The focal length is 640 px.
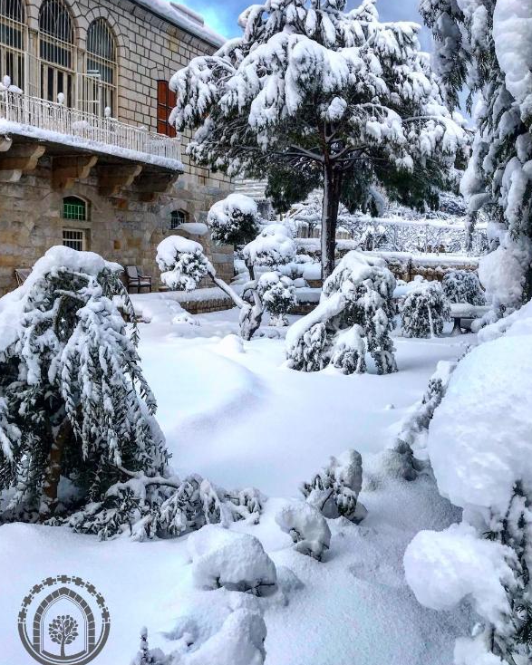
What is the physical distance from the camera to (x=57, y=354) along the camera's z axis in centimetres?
325

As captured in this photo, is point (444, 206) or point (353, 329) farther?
point (444, 206)

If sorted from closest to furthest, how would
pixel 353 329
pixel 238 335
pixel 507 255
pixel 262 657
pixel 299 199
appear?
1. pixel 262 657
2. pixel 507 255
3. pixel 353 329
4. pixel 238 335
5. pixel 299 199

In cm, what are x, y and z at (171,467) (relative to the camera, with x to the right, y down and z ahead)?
(-55, 79, 381)

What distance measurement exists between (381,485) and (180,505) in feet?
4.29

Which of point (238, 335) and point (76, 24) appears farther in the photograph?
point (76, 24)

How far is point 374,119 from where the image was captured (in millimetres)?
10822

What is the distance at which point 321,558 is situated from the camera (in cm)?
304

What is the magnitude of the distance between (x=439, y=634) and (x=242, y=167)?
1195 cm

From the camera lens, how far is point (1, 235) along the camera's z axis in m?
12.0

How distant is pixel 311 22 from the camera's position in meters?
11.0

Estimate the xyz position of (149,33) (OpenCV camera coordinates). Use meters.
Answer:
(-2.88, -7.37, 15.73)

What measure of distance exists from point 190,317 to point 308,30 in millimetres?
5548

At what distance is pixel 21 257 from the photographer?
12408 mm

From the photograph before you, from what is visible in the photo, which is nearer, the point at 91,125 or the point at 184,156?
the point at 91,125

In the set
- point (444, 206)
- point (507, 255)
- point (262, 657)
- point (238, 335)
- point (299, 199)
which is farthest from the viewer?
point (444, 206)

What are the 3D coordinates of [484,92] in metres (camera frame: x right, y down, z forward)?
(1.52, -1.67, 4.38)

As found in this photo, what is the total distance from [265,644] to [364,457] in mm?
2146

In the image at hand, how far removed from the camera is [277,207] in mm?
14792

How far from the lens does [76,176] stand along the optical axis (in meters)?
12.7

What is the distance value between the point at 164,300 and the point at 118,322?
9866 millimetres

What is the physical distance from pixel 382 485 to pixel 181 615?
1.86 m

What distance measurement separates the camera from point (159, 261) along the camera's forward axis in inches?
429
